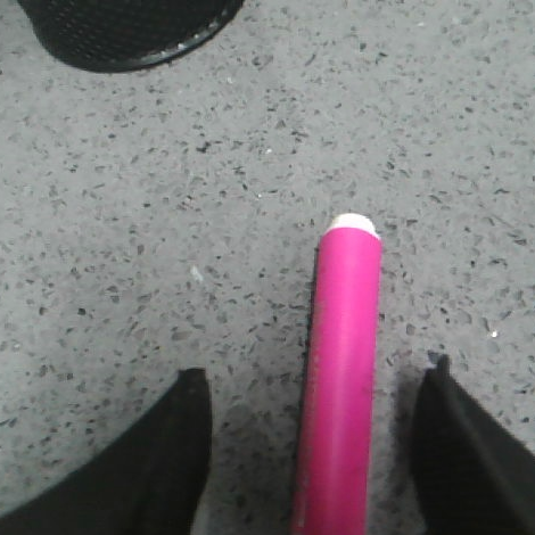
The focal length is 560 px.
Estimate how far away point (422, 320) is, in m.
0.141
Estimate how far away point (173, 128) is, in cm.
17.8
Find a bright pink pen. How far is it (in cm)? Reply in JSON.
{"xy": [330, 500], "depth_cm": 11.3}
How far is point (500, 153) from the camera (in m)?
0.158
